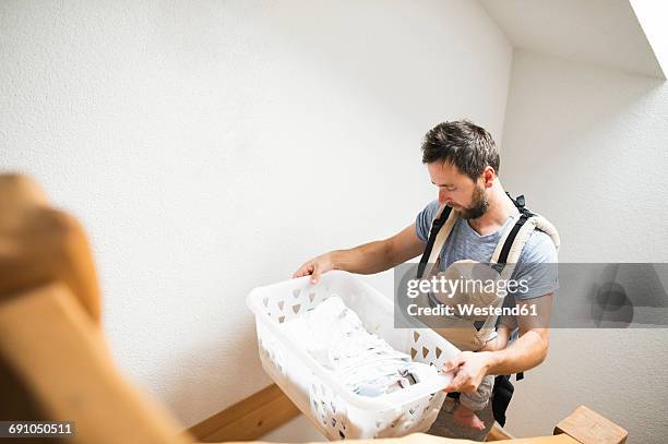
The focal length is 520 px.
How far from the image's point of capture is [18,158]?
101cm

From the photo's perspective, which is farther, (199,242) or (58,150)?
(199,242)

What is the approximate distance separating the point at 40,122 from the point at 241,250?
0.60 metres

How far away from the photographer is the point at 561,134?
192 cm

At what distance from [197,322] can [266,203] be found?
1.22 ft

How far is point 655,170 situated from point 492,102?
24.8 inches

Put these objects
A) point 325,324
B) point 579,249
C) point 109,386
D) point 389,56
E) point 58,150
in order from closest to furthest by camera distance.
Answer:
point 109,386, point 58,150, point 325,324, point 389,56, point 579,249

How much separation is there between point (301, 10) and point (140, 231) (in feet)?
2.26

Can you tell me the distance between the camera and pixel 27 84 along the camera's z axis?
98 centimetres

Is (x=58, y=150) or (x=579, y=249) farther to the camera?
(x=579, y=249)

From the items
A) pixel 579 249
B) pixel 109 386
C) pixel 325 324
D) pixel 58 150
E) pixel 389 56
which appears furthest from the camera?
pixel 579 249

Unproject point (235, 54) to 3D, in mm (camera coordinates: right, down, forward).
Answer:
(-237, -404, 1258)

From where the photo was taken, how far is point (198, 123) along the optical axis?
4.08ft

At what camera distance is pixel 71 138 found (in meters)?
1.06

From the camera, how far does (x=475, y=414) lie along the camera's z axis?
140cm

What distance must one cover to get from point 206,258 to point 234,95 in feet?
1.39

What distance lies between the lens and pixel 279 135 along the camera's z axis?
1.42 m

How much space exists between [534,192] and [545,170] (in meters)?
0.10

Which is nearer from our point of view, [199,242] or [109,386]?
[109,386]

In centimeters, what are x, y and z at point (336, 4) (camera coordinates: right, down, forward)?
(1, -59, 142)

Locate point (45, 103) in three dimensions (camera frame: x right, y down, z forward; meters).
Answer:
(-0.56, -0.23, 1.01)

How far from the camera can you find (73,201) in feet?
3.59

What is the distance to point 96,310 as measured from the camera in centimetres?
28
